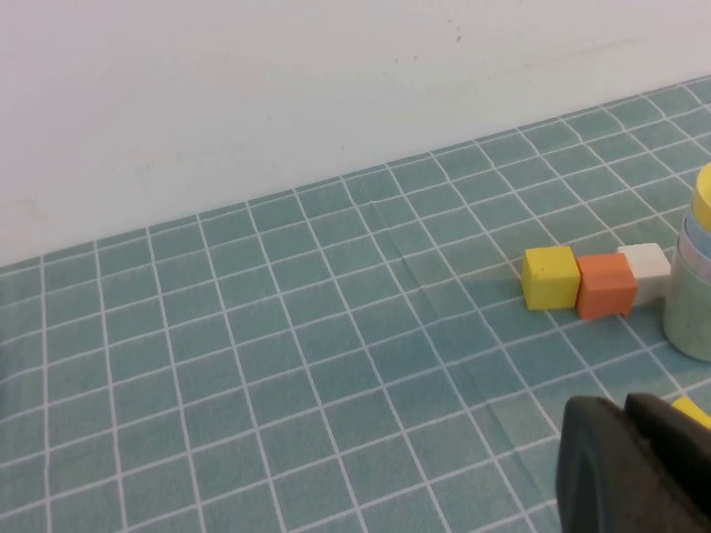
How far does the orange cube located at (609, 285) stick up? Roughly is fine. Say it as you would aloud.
four centimetres
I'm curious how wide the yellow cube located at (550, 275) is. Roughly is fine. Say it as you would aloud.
four centimetres
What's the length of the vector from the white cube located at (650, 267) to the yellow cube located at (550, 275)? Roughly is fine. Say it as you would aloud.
eight centimetres
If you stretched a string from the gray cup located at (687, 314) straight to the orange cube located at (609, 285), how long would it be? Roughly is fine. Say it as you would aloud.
six centimetres
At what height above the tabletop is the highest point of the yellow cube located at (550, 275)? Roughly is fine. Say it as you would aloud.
four centimetres
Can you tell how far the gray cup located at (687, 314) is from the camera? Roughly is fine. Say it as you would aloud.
forty-seven centimetres
